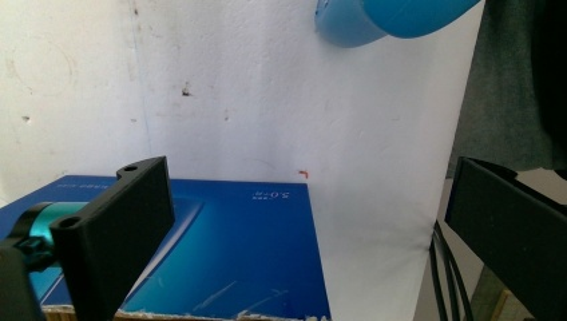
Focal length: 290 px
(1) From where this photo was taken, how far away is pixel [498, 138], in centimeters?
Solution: Maybe 35.5 cm.
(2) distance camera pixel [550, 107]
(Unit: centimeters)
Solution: I'd say 32.7 cm.
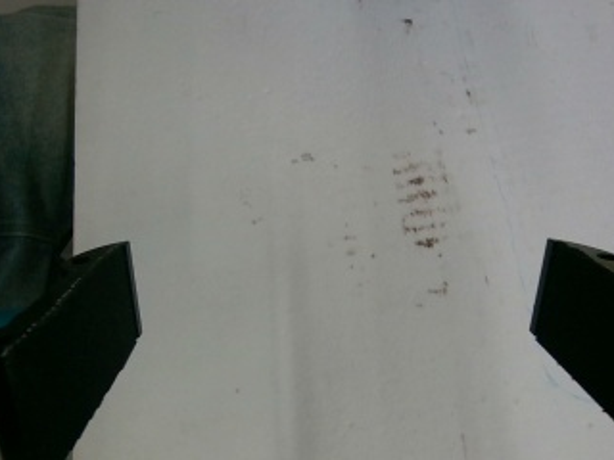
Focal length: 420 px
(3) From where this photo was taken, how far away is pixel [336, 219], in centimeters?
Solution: Maybe 29.1 cm.
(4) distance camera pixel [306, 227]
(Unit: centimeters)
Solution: I'd say 28.8 cm.
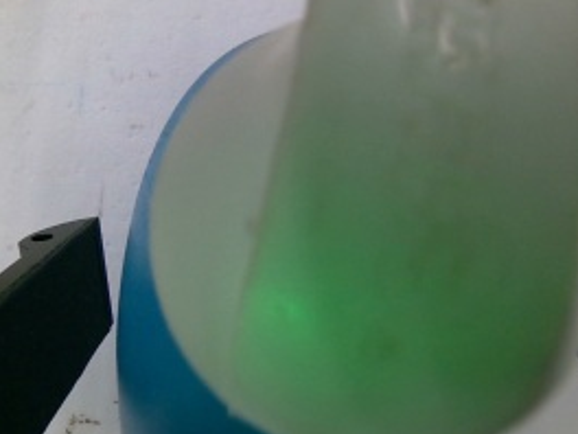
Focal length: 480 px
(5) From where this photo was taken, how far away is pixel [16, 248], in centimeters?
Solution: Maybe 21.5 cm.
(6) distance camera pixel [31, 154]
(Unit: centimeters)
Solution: I'd say 22.4 cm.
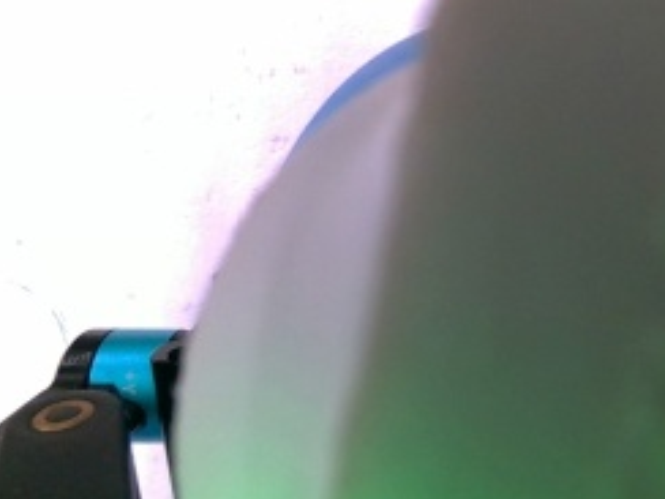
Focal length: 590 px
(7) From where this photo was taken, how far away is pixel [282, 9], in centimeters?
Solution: Maybe 23.8 cm.
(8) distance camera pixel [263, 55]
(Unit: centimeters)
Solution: I'd say 23.6 cm.
